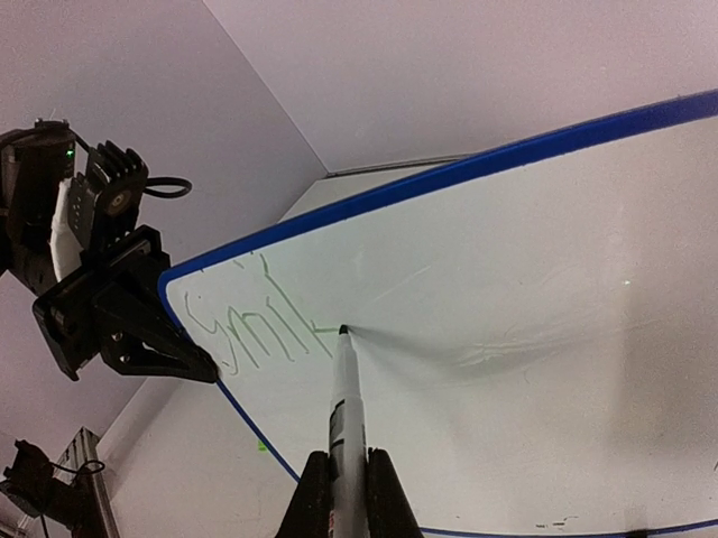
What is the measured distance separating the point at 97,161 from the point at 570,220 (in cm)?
18.8

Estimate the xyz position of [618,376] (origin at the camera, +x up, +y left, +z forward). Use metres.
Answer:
(-0.037, -0.095, 0.111)

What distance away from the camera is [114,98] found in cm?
56.1

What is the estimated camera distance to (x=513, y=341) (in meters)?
0.12

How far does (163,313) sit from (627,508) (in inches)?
10.92

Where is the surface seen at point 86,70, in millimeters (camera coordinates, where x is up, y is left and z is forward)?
(357, 469, 514)

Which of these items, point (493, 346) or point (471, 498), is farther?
point (471, 498)

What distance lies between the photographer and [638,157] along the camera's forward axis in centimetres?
7.9

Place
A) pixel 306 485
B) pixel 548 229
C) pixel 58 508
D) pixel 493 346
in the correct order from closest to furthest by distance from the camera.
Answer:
1. pixel 306 485
2. pixel 548 229
3. pixel 493 346
4. pixel 58 508

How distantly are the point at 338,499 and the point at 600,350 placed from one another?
3.79 inches

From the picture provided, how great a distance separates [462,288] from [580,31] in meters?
0.43

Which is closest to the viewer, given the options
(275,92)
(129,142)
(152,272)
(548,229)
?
(548,229)

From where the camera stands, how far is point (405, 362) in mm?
143

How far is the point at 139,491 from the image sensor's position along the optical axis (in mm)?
405

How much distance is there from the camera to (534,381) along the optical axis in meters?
0.12

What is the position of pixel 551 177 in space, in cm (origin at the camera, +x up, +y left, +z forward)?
(2.5, -5.4, 9.2)

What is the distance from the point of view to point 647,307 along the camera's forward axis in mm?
96

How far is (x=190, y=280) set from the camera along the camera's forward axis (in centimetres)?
17.1

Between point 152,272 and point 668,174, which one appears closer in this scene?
point 668,174

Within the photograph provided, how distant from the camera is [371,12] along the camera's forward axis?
487 mm

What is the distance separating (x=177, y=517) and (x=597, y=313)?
1.470 ft

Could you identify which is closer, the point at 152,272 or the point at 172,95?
the point at 152,272

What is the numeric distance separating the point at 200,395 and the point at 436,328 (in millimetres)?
459
